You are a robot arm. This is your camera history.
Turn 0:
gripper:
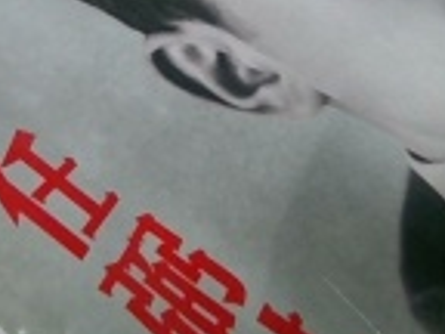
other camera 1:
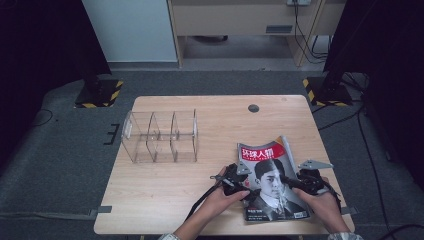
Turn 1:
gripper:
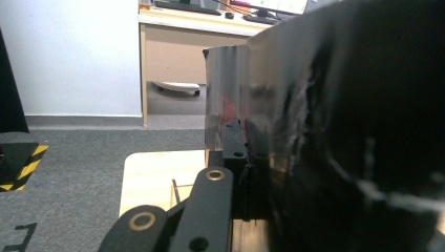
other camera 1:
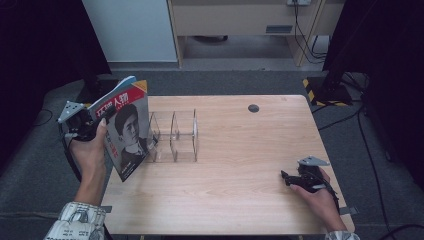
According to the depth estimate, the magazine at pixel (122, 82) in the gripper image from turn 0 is 98 millimetres from the camera.
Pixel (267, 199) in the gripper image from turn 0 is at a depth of 98 millimetres.
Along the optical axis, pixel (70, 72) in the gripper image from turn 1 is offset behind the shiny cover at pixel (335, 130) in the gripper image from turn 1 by 1262 millimetres.
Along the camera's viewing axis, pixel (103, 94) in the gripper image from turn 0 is 96 millimetres out.
